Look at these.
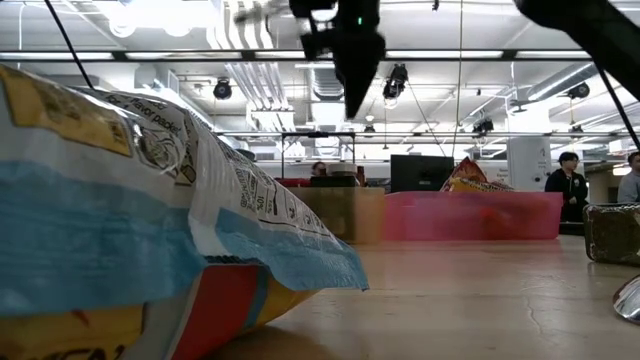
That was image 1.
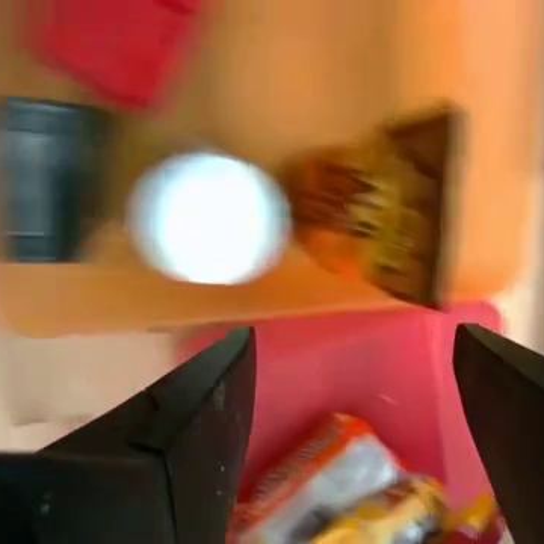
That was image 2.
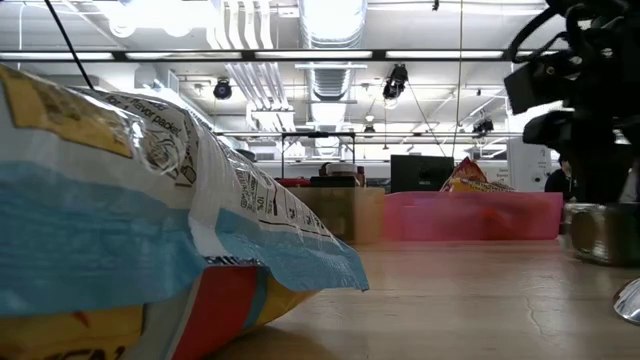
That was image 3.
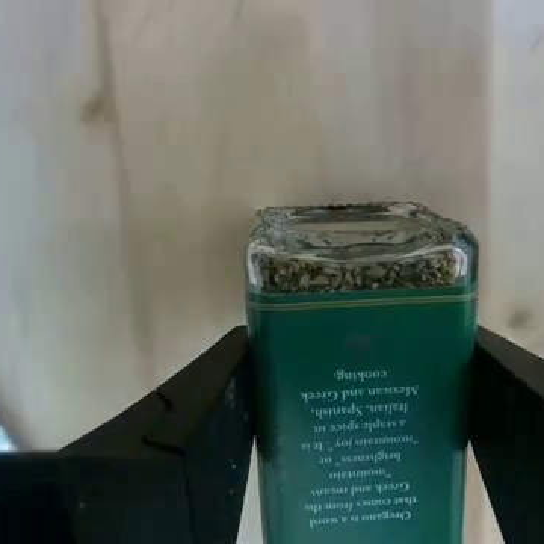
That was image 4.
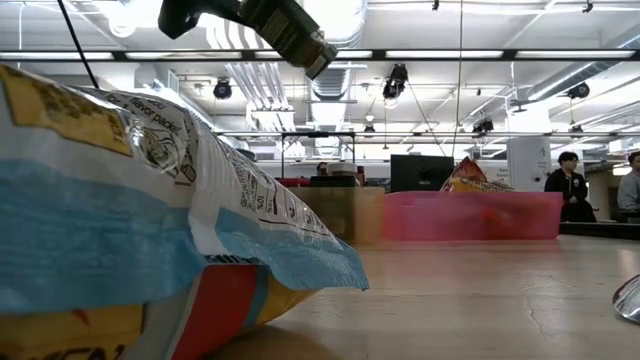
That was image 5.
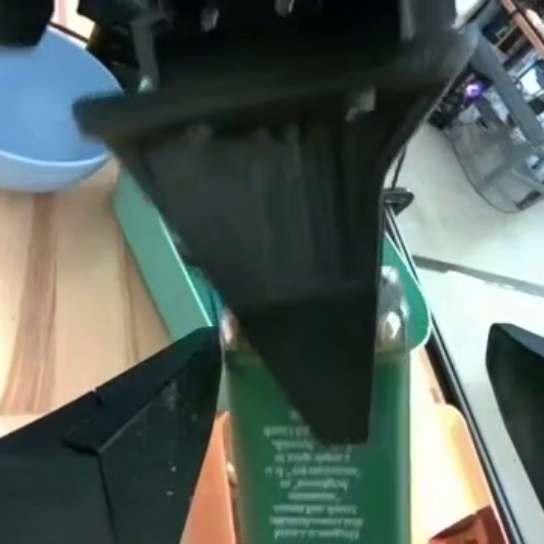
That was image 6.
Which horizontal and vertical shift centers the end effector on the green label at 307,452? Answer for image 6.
Left: 13 millimetres and down: 23 millimetres
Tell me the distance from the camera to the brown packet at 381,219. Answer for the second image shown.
211 millimetres
